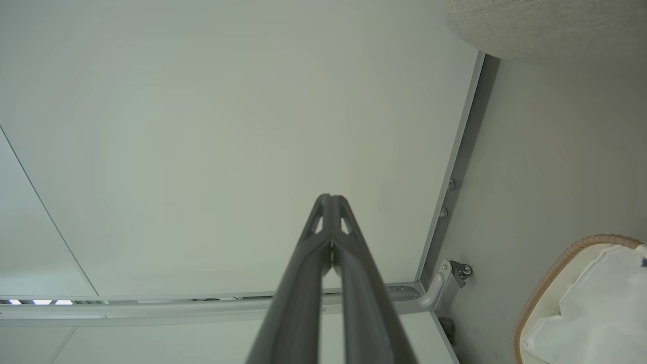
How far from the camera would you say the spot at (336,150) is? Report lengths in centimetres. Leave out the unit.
66.1

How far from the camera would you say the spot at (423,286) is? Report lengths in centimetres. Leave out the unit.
94.6

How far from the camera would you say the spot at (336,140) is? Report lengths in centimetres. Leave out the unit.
64.9

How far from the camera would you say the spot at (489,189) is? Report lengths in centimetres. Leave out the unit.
65.2

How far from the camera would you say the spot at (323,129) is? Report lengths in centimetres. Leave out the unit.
63.2

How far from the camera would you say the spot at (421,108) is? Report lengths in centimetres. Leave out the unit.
62.5

